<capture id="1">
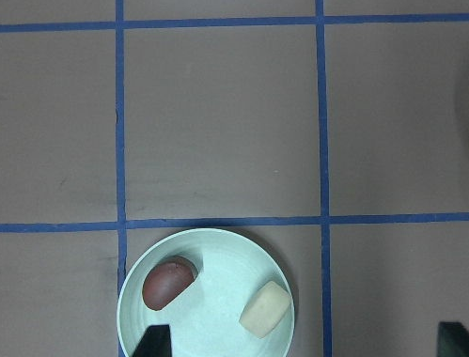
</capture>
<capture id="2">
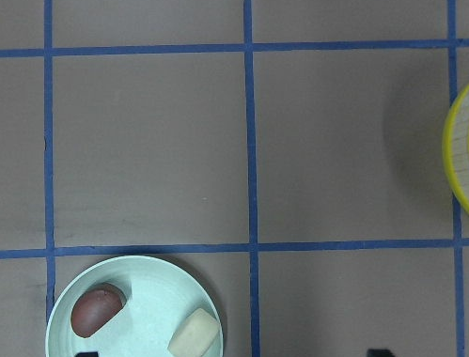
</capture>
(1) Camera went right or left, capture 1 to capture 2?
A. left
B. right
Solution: B
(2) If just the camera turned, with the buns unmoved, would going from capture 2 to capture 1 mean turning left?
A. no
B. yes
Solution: B
